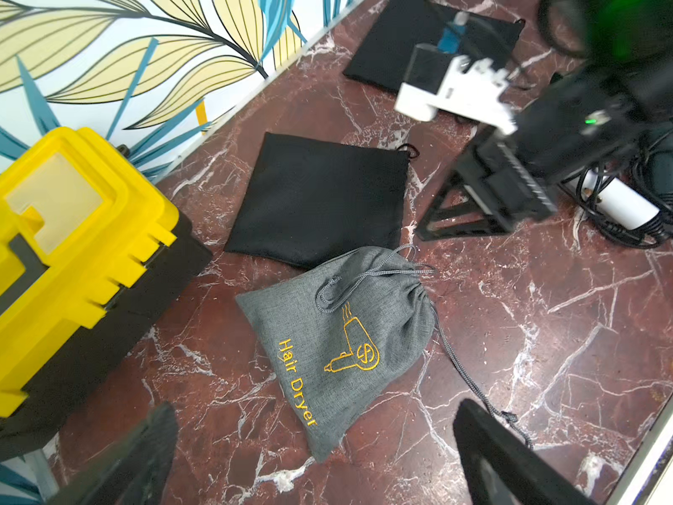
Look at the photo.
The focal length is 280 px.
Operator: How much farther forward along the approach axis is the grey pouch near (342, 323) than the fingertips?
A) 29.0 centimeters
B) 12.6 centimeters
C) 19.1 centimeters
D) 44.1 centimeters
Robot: C) 19.1 centimeters
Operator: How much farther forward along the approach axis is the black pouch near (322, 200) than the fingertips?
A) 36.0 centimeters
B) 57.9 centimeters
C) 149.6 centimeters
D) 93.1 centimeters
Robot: A) 36.0 centimeters
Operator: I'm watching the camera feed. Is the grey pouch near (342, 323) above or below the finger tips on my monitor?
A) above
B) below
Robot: A) above
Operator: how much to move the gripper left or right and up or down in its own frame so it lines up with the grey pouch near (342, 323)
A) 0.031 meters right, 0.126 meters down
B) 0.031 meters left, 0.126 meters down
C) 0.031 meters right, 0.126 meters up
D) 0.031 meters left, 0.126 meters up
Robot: A) 0.031 meters right, 0.126 meters down
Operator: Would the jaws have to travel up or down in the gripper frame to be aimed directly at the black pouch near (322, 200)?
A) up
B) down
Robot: B) down
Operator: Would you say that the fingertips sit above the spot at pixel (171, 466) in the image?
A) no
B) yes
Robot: B) yes
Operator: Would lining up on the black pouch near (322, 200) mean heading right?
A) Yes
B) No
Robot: A) Yes
